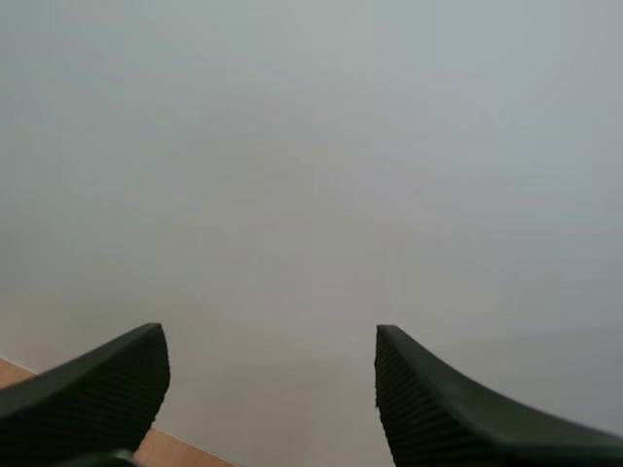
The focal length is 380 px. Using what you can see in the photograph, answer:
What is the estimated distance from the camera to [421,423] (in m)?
0.078

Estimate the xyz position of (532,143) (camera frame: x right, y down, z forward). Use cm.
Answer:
(17.8, -7.6, 30.4)

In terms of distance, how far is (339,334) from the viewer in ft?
1.416

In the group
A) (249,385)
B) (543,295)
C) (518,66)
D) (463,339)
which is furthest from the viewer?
(249,385)

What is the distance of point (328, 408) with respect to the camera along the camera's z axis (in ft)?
1.605

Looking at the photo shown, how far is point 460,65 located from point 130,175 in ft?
1.108

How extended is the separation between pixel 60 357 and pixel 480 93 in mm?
694

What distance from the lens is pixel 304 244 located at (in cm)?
39.1

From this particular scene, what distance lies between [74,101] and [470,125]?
1.254 ft

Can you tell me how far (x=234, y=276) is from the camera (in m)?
0.431

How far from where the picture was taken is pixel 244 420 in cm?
54.9

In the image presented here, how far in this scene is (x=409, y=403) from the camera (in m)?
0.086

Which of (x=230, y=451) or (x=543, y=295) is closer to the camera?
(x=543, y=295)

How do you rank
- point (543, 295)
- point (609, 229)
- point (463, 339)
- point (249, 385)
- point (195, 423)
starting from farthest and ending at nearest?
point (195, 423), point (249, 385), point (463, 339), point (543, 295), point (609, 229)

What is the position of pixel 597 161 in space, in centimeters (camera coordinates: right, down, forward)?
(22.7, -6.1, 29.9)

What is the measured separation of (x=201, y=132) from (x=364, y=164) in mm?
160

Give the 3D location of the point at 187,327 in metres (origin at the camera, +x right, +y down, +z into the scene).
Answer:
(-0.163, 0.116, 0.486)

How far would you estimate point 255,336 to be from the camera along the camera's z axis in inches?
18.26

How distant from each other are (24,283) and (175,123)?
372 millimetres

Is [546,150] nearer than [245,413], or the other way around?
[546,150]

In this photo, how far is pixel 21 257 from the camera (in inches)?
19.95

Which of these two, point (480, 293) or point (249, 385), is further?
point (249, 385)

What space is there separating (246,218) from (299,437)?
33.9 cm
